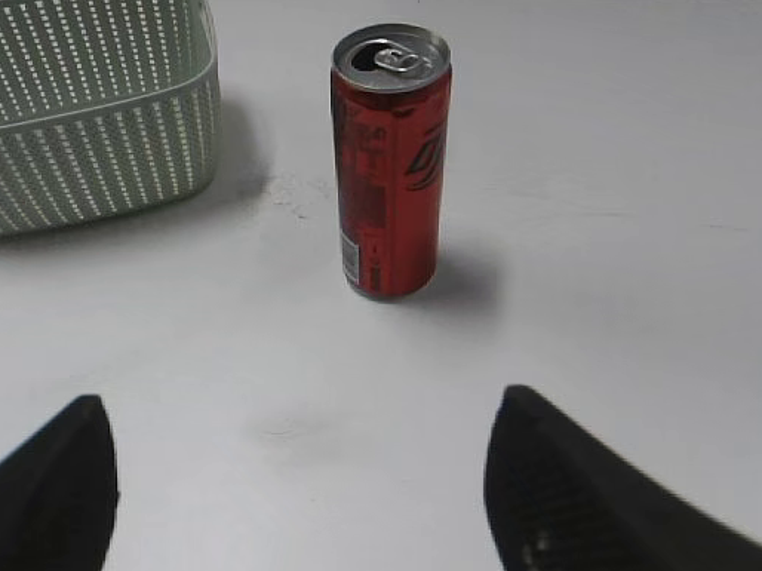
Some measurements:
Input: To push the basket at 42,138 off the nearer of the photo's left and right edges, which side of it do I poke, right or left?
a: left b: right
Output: b
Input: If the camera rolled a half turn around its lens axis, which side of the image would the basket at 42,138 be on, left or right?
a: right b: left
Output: a
